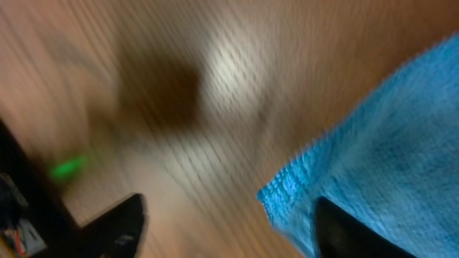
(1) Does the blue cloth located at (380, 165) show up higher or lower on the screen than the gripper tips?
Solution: Higher
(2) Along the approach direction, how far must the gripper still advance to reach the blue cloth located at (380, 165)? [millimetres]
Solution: About 30 millimeters
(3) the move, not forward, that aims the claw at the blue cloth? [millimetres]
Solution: Right 80 millimeters, up 4 millimeters
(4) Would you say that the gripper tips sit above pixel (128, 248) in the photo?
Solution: Yes
